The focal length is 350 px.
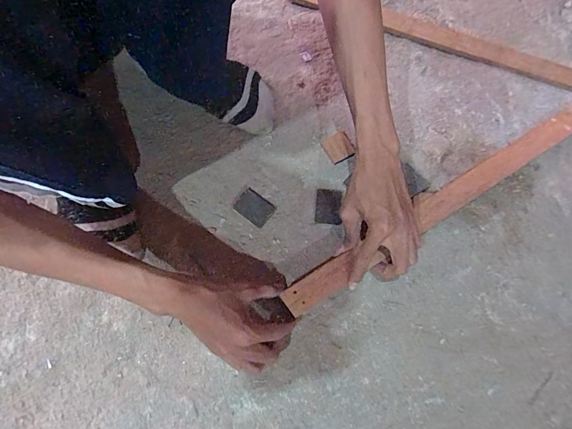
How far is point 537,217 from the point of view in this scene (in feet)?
1.577

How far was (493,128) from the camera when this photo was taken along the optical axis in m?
0.532

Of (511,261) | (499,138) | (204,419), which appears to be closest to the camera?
(204,419)

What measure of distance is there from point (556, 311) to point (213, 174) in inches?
18.87

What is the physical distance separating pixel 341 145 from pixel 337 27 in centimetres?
16.6

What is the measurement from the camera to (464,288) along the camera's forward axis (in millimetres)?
455

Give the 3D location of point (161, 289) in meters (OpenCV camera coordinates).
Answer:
(-0.132, 0.079, 0.360)

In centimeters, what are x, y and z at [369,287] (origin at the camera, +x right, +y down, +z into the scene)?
(10.9, 9.6, 45.8)

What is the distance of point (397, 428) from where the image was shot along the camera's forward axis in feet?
1.336

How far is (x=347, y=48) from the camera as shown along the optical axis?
384mm

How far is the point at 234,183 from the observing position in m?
0.490

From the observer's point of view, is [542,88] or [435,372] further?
[542,88]

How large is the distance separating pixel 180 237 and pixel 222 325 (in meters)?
0.157

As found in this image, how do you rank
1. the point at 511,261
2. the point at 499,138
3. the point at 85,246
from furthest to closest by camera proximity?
the point at 499,138 → the point at 511,261 → the point at 85,246

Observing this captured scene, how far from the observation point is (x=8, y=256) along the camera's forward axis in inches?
12.06

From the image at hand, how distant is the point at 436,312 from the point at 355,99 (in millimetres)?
282

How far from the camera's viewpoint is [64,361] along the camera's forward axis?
41.7 cm

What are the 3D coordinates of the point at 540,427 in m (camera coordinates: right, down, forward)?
(0.290, 0.244, 0.405)

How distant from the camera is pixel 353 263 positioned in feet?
1.404

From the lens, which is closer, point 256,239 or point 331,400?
point 331,400

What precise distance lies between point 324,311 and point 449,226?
20.7cm

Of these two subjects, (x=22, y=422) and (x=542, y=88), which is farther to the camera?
(x=542, y=88)

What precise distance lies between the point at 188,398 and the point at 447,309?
338mm
